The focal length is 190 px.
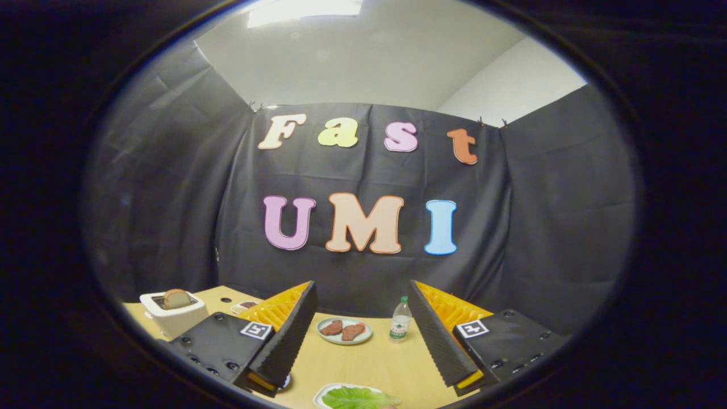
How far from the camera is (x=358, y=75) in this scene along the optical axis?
1849 mm

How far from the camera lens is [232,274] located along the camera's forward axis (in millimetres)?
826

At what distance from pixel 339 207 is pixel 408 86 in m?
2.48

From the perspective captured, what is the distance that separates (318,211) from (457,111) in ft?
7.99

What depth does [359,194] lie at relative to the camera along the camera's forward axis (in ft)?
2.93

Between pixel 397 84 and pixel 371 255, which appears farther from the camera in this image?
pixel 397 84

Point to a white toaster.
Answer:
[173,313]

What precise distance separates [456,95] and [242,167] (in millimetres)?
2885

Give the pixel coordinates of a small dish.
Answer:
[244, 307]

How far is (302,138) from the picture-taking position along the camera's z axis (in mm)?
958

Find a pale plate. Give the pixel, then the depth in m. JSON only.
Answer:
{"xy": [345, 331], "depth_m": 0.539}

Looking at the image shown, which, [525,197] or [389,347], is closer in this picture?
[389,347]

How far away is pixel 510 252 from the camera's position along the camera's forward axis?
79.7cm

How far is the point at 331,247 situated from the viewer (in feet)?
2.80

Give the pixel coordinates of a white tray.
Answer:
[320, 395]

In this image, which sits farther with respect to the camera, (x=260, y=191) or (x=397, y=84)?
(x=397, y=84)

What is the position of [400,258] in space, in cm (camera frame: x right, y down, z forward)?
(15.0, 25.2, 83.9)

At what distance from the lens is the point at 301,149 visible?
94.3cm

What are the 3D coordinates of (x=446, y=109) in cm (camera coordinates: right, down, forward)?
(122.1, -183.7, 231.1)

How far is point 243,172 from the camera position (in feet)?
3.07

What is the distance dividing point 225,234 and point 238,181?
0.37 m

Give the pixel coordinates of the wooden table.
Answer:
(369, 360)

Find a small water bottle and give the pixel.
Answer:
[400,319]
